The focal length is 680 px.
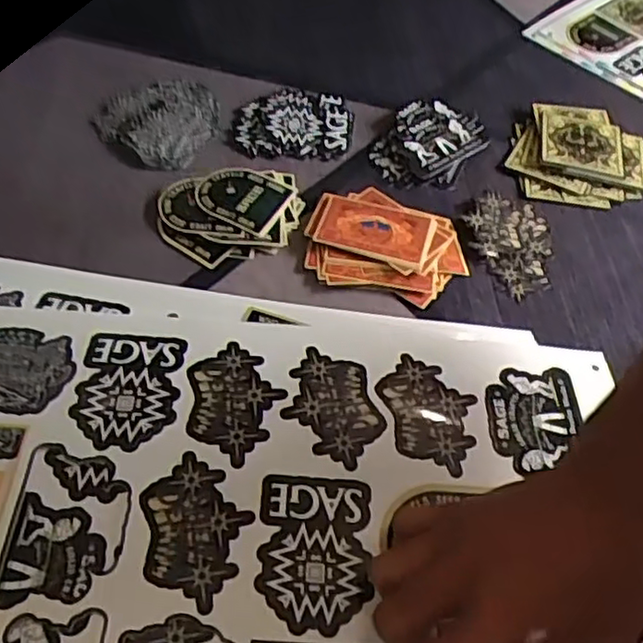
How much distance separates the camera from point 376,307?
465 mm

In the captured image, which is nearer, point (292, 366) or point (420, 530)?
point (420, 530)

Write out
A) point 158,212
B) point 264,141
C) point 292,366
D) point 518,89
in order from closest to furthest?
point 292,366 → point 158,212 → point 264,141 → point 518,89

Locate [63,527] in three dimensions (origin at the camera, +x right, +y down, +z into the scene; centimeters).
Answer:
(-12.9, 10.3, 33.7)

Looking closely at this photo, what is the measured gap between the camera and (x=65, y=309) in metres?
0.42

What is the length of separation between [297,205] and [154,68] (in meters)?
0.22

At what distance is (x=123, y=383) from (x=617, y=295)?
0.35 metres

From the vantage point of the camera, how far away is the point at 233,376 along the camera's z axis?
391 mm

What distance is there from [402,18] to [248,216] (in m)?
0.38

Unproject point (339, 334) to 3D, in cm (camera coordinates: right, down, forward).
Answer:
(1.1, 0.8, 42.1)

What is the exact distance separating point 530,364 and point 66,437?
0.28 meters

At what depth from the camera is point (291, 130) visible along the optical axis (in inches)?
22.05

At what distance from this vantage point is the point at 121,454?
1.174ft

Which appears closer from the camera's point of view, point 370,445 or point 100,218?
point 370,445

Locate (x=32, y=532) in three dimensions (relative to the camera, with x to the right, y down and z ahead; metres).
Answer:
(-0.143, 0.105, 0.334)

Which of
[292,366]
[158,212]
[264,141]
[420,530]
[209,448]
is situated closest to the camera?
[420,530]

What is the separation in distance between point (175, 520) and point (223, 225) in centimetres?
22.7

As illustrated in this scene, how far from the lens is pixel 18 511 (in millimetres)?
340

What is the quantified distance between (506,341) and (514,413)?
0.06 meters

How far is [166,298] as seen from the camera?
0.43 metres

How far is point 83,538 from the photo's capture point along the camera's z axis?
0.34 m

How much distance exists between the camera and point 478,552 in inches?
11.52
